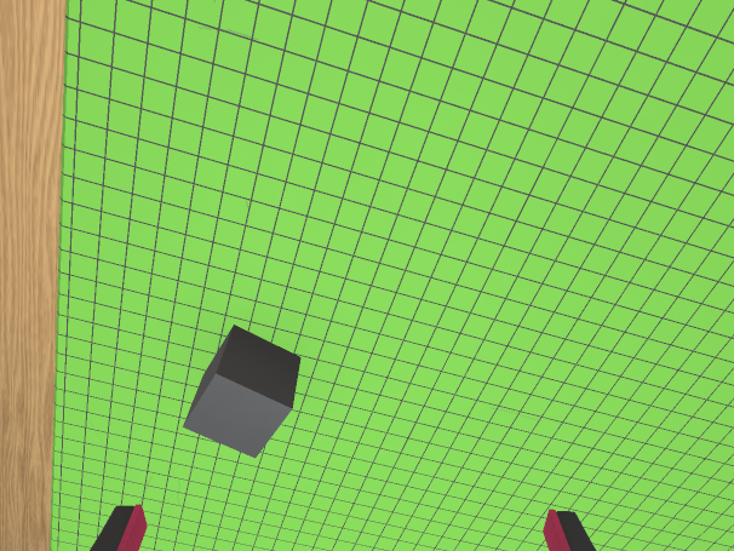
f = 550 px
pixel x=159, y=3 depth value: 18.5cm
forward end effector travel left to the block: 8.8cm
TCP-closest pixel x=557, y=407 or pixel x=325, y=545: pixel x=557, y=407
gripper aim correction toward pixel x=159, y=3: left by 6.3cm, then up by 10.3cm
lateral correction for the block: left
